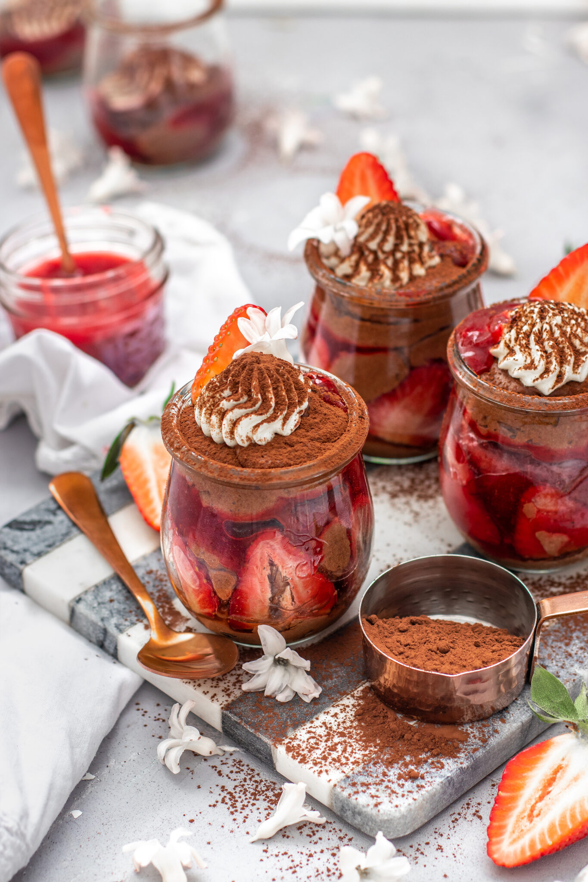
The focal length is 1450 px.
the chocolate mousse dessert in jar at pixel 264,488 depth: 43.3 cm.
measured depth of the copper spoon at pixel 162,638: 48.5 cm.
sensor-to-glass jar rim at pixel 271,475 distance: 43.2 cm.
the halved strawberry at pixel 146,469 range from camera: 54.6 cm.
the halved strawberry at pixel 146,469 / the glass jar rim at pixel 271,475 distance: 12.4 cm.
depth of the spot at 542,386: 46.5 cm.
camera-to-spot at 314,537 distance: 44.9 cm.
